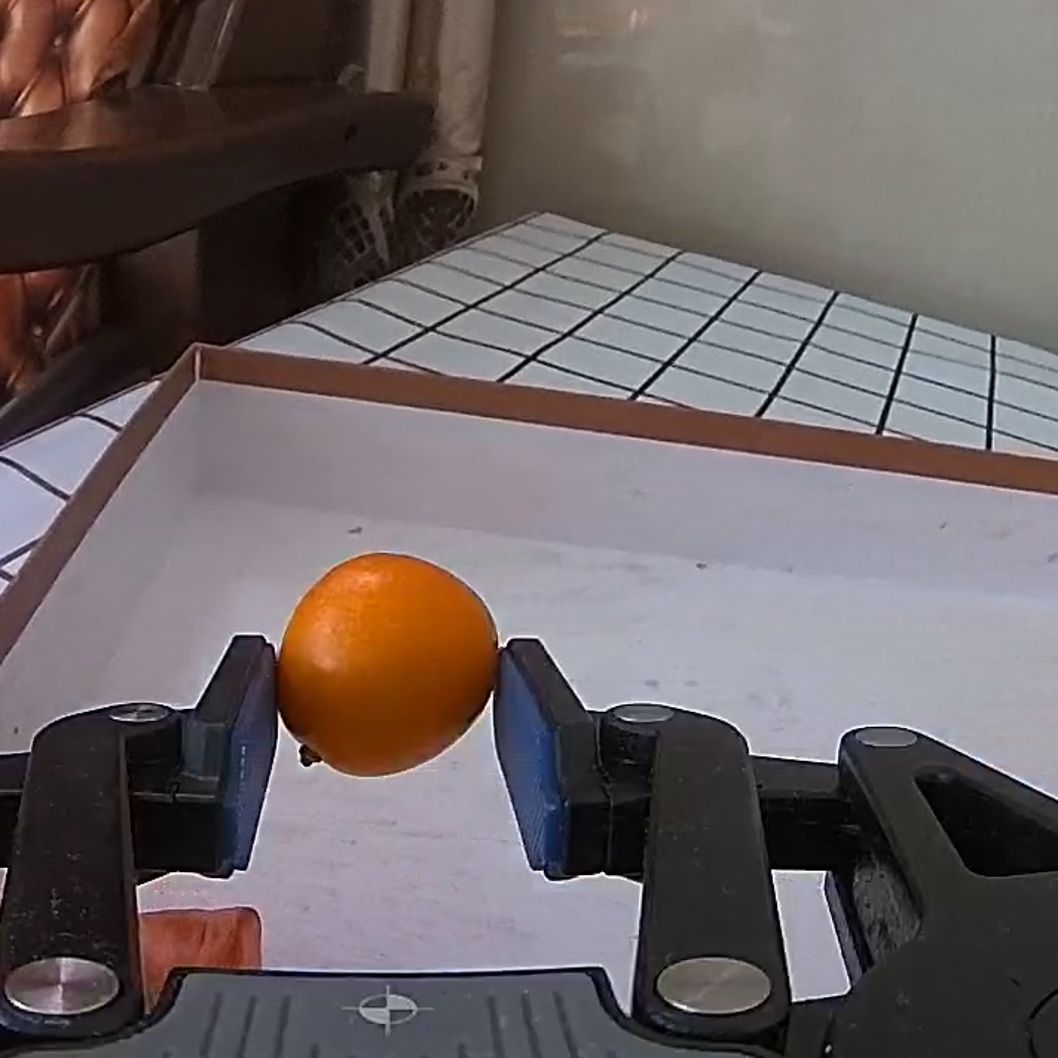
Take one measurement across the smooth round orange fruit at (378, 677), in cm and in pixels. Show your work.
True span ≈ 3.1 cm
Edge pixels: (334, 767), (434, 567)
Span in pixels = √((434 - 334)² + (767 - 567)²) = 224 px
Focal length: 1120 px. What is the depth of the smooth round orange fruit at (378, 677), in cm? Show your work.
Distance = focal length · true span / span in pixels = 1120 · 3.1 / 224 = 15.5 cm
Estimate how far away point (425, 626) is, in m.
0.148
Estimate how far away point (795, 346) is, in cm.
50.9
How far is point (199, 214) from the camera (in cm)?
49.7
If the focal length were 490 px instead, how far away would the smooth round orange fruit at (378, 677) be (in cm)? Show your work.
Distance = focal length · true span / span in pixels = 490 · 3.1 / 224 = 6.8 cm
